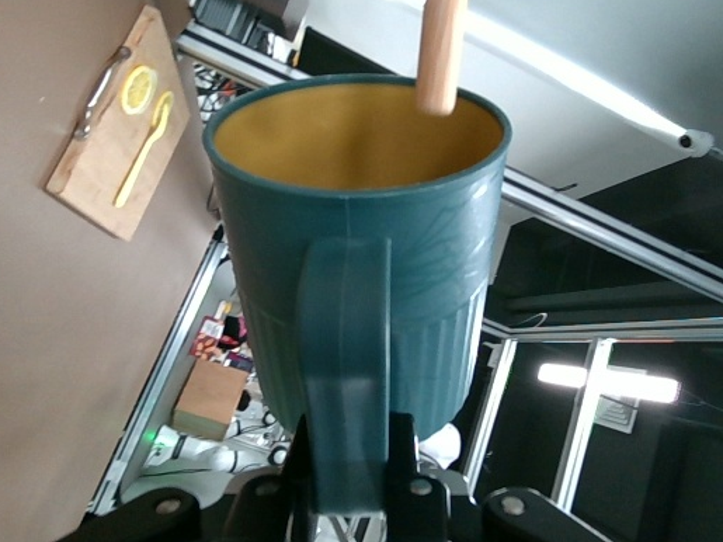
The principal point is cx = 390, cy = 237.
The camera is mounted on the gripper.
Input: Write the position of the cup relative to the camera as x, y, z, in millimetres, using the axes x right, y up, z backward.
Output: -6, 8, -112
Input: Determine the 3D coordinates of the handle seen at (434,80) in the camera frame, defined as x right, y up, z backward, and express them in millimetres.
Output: 12, 43, -149
